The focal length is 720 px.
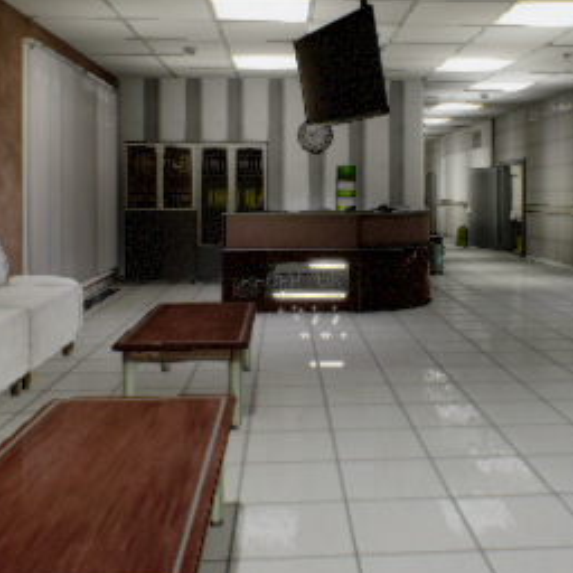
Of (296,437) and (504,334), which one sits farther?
(504,334)

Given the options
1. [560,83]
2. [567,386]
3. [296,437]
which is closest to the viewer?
[296,437]

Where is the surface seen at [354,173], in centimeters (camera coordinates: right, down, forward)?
(116, -192, 1166)

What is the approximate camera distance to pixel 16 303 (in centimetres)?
551

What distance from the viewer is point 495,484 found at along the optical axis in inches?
142

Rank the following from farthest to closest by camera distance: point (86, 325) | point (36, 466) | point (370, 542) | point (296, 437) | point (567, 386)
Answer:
point (86, 325) > point (567, 386) > point (296, 437) > point (370, 542) > point (36, 466)

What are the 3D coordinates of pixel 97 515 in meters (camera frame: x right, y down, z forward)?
(-0.51, 0.62, 2.14)

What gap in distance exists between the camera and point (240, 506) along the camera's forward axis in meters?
3.45

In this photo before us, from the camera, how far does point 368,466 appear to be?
3884mm

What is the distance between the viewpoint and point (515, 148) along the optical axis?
15.7 meters

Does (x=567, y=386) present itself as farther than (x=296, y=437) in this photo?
Yes

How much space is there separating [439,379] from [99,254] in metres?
6.21

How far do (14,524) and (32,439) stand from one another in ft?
2.31

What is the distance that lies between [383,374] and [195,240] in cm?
609

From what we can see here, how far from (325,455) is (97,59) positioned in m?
7.65

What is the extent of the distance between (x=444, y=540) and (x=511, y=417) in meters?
1.75

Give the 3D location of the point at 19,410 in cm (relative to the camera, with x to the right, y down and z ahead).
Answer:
(-173, 77, 500)

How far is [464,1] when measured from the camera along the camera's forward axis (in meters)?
6.53

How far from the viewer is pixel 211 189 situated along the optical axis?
11.3 metres

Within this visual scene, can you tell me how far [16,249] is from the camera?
7.56 meters

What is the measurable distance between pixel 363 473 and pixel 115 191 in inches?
326

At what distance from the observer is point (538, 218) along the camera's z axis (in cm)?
1448

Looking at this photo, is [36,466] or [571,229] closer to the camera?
[36,466]
